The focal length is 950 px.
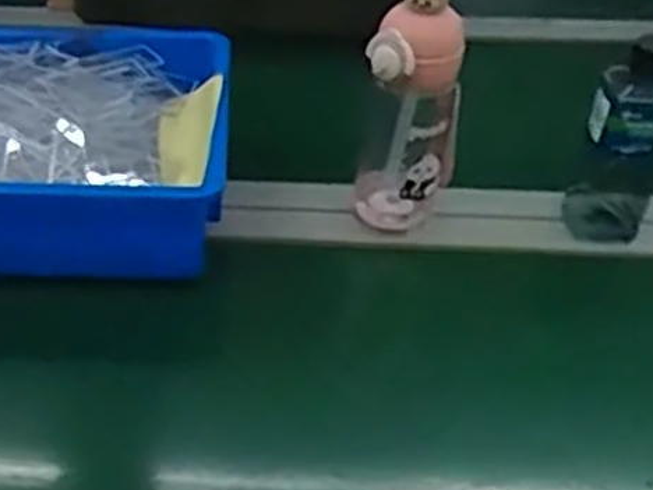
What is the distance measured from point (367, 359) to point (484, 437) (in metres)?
0.238

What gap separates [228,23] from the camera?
1.138m

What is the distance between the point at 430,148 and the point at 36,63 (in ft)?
1.133

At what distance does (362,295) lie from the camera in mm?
860

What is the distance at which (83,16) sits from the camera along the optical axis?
1108 millimetres

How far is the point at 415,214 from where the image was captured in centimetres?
80.1

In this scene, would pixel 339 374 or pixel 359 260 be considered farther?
pixel 339 374

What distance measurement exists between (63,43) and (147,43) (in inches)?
3.06

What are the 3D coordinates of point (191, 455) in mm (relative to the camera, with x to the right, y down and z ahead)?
(-149, 234, 1031)

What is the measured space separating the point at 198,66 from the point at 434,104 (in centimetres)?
22.6

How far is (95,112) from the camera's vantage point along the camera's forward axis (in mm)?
775

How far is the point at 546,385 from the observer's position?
104.3 cm

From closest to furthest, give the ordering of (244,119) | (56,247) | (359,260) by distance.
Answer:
(56,247) → (359,260) → (244,119)

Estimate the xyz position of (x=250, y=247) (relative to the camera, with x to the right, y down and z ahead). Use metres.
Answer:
(-0.062, 0.002, 0.767)

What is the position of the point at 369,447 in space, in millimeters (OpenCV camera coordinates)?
(49, 236, 1111)

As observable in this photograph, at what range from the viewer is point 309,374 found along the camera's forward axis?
965 millimetres

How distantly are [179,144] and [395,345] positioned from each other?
311mm

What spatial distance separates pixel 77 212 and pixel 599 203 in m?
0.436

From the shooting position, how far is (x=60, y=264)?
74.4 centimetres

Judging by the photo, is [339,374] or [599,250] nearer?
[599,250]

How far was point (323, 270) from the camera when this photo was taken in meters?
0.808

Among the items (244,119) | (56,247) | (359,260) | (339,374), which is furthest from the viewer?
(244,119)

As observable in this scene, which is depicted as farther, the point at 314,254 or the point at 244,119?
the point at 244,119
